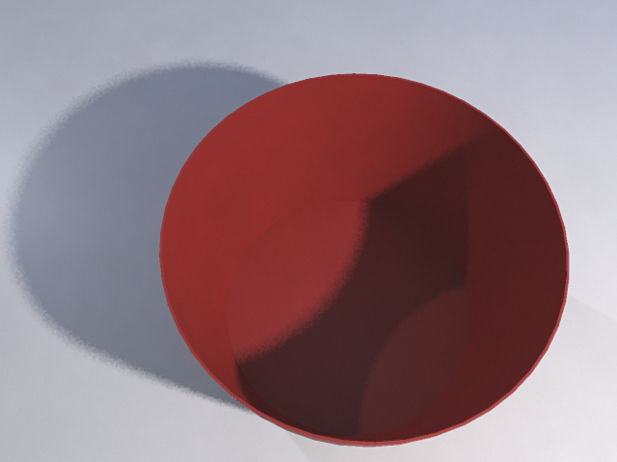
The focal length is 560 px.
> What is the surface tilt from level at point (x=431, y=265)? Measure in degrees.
0
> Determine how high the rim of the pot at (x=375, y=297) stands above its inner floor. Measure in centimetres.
11.1
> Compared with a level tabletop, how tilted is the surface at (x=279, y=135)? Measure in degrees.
84
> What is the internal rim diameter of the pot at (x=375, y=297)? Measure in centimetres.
18.2
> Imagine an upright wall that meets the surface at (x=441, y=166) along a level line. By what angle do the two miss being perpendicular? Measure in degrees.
82
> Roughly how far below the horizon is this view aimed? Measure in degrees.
64
